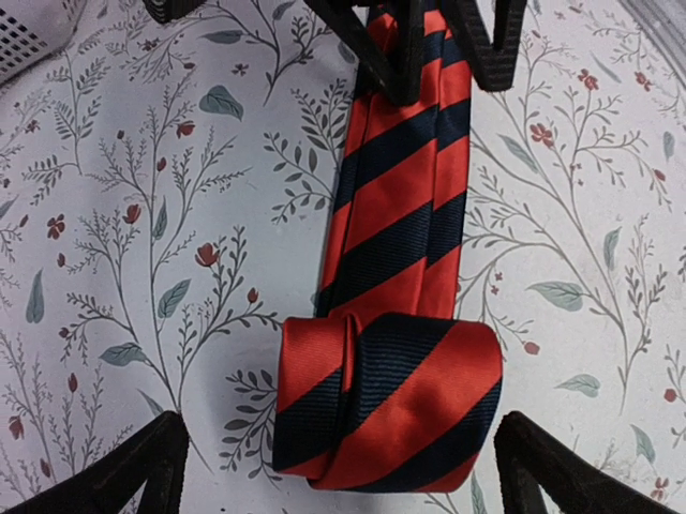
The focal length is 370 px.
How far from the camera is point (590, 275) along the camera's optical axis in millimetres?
153

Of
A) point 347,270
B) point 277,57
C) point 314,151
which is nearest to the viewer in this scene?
point 347,270

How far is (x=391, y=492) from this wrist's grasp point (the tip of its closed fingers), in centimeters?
3.5

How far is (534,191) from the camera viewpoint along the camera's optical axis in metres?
0.166

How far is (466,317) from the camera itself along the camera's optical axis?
151 millimetres

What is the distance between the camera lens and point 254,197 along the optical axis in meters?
0.171

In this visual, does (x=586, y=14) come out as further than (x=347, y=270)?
Yes

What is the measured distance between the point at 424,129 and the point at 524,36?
125 millimetres

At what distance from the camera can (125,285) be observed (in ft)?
0.532

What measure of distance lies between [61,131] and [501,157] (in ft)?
0.920

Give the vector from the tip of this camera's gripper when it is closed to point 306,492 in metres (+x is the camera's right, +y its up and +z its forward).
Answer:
(-0.015, -0.051, 0.040)

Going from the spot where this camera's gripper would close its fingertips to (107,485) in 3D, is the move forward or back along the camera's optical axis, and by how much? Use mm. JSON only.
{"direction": "back", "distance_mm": 39}

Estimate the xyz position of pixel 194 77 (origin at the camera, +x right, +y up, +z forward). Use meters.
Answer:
(-0.090, 0.108, 0.196)

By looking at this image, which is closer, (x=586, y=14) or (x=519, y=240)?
(x=519, y=240)

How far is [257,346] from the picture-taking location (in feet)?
0.499

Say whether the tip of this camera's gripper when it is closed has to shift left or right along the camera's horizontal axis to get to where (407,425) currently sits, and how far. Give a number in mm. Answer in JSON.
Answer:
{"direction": "right", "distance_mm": 19}

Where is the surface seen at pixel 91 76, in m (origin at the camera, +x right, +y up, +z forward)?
(-0.185, 0.131, 0.207)

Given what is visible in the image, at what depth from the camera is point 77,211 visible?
6.91 inches

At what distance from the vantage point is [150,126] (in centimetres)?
18.8

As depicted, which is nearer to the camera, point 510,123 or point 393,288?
point 393,288

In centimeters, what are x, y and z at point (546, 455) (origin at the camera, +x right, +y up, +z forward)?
(4.7, -4.7, 6.6)

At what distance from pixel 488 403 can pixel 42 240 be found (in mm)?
245

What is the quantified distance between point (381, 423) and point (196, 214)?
0.131 meters

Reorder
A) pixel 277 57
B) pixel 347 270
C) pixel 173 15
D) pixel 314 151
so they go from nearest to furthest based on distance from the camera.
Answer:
1. pixel 173 15
2. pixel 347 270
3. pixel 314 151
4. pixel 277 57

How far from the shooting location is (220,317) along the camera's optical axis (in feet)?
0.512

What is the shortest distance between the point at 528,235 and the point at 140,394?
20.1 cm

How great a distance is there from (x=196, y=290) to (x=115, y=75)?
0.578ft
